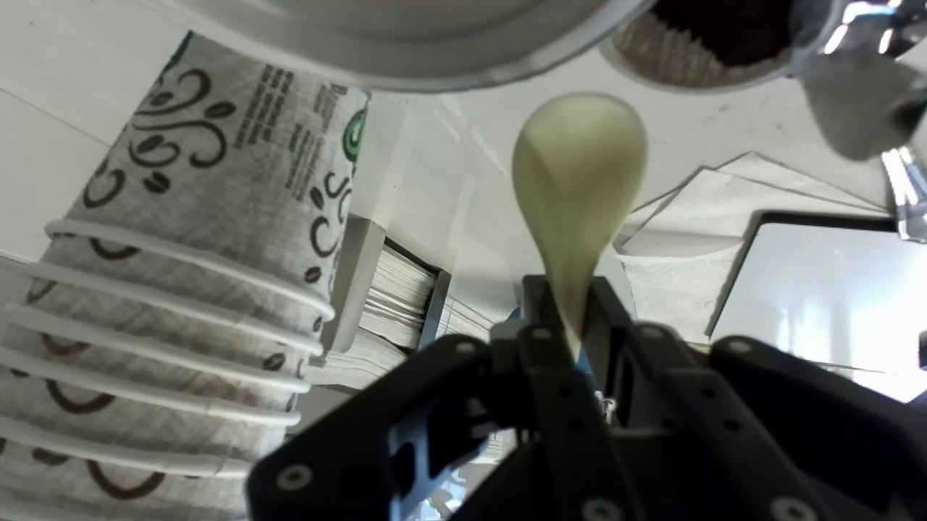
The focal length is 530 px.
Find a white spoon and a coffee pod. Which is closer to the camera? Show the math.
White spoon: pixel (579, 158), depth ≈ 15.3 cm
Coffee pod: pixel (695, 51), depth ≈ 12.5 cm
Compare the depths: 12.5 < 15.3
Closer to the camera: coffee pod
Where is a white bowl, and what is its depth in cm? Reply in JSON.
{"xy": [434, 51], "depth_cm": 13.5}
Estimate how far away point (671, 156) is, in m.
0.243
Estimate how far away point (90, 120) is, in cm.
37.4
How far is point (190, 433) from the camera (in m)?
0.136
